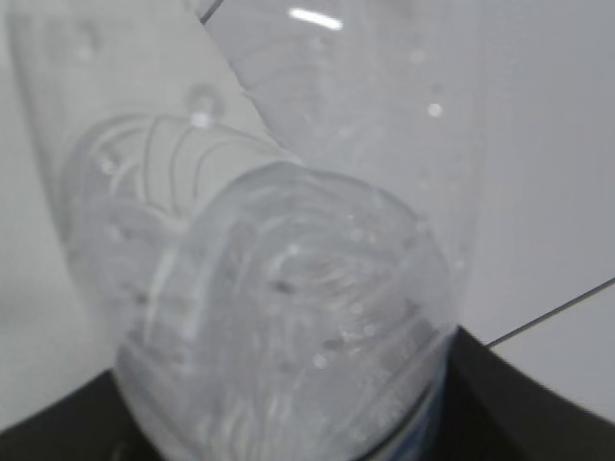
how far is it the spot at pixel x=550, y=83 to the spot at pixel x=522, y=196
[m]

It's about 0.085 m.

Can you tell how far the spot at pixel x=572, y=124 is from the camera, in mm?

342 mm.

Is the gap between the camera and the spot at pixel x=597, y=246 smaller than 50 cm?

Yes

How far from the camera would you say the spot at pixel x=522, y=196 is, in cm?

Estimated at 36.1 cm.

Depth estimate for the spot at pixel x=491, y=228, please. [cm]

Somewhere near 37.2 cm.

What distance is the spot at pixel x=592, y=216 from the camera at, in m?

Its depth is about 0.339 m.

